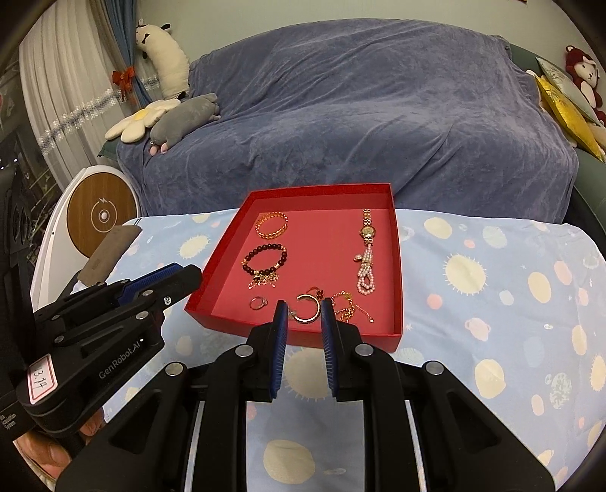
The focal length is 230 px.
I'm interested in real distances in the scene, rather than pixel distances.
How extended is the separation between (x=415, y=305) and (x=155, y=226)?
559mm

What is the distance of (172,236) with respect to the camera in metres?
0.44

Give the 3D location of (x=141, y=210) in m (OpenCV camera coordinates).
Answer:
(-0.920, -0.203, 1.085)

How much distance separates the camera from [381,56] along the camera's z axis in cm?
77.8

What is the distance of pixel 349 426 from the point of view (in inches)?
6.71

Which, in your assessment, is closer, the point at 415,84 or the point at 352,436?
the point at 352,436

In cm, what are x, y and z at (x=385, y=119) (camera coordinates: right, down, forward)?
(27.8, -42.7, 66.9)

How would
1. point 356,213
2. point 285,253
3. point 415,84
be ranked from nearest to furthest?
point 285,253, point 356,213, point 415,84

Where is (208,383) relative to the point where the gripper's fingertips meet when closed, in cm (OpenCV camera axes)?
(-3.1, 0.7, -7.0)

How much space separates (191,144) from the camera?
91.3 centimetres

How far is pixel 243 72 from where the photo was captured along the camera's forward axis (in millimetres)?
1078

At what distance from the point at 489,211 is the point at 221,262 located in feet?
2.78

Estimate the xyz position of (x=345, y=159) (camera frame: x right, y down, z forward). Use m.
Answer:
(0.140, -0.284, 0.725)

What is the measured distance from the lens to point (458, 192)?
644 millimetres

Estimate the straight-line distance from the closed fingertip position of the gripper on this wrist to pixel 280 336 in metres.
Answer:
0.04

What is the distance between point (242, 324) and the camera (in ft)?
0.74

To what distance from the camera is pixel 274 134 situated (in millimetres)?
773

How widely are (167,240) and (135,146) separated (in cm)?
96.6

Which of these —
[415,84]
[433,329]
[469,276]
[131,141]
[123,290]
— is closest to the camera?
[123,290]

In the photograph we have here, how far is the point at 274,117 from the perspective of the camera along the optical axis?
91.1 cm

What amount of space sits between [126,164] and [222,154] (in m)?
0.67

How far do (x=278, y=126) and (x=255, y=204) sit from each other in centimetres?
54.2

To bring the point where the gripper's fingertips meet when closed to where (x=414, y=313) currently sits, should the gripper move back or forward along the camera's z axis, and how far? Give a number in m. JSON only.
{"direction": "forward", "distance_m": 0.108}

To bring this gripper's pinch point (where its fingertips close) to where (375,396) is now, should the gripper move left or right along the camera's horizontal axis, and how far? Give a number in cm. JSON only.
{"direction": "right", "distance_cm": 1.9}

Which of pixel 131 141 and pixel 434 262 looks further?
pixel 131 141

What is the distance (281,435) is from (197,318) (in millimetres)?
166
